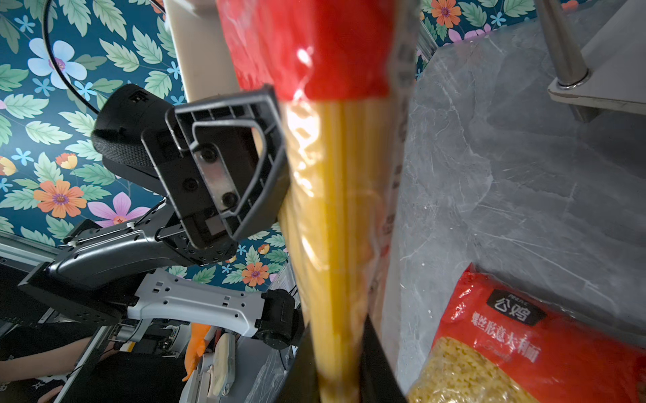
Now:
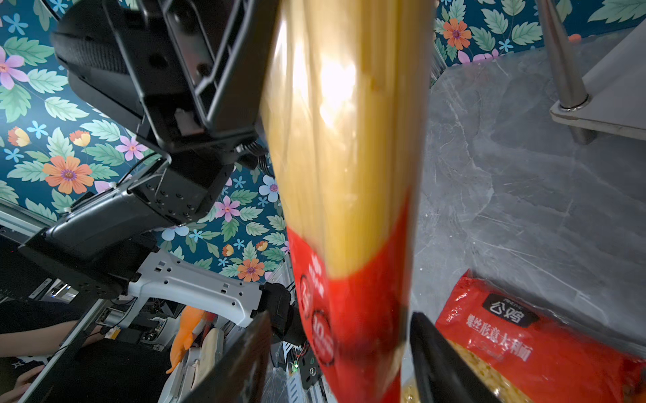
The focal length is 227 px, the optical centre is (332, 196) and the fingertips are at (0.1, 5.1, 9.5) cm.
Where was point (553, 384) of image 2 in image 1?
[564, 386]
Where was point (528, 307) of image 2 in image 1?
[534, 302]
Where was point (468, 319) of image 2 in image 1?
[472, 317]
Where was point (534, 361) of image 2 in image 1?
[543, 362]
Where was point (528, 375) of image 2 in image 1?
[536, 377]
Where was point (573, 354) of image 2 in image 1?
[584, 353]
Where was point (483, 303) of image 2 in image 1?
[487, 300]
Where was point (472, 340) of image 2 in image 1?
[478, 339]
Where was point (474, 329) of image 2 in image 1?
[479, 328]
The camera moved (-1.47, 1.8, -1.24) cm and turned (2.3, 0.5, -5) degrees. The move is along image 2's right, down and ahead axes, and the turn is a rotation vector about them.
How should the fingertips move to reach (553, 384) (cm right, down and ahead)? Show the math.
In image 1: (564, 386)
Lens distortion: small
Corrected for the turn = (564, 386) rotated by (-2.3, -0.5, 5) degrees = (550, 421)
Disparity in y = 421 - 384 = 37 px
Pixels from centre = 421 - 196 = 225 px
Depth = (focal length × move down - pixels from centre × move ahead) / disparity = (227 × 1.8 - 225 × (-1.24)) / 37 = (408.6 - (-279)) / 37 = 687.6 / 37 = 18.6 cm
Right of the camera ≈ 18.2 cm
Down from the camera ≈ 14.5 cm
Offset = (right, down, depth) - fingertips = (18.2, 14.5, 18.6) - (0.1, 5.1, 9.5) = (18.1, 9.4, 9.1) cm
Is that point where the fingertips would close? no
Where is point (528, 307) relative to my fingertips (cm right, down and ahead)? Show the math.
In image 1: (534, 302)
Lens distortion: small
Corrected for the turn = (534, 302) rotated by (-2.3, -0.5, 5) degrees = (524, 330)
Disparity in y = 330 - 307 = 23 px
Pixels from centre = 330 - 196 = 134 px
Depth = (focal length × move down - pixels from centre × move ahead) / disparity = (227 × 1.8 - 134 × (-1.24)) / 23 = (408.6 - (-166.16)) / 23 = 574.76 / 23 = 25.0 cm
Right of the camera ≈ 21.7 cm
Down from the camera ≈ 11.5 cm
Offset = (right, down, depth) - fingertips = (21.7, 11.5, 25.0) - (0.1, 5.1, 9.5) = (21.6, 6.4, 15.5) cm
Is that point where the fingertips would close? no
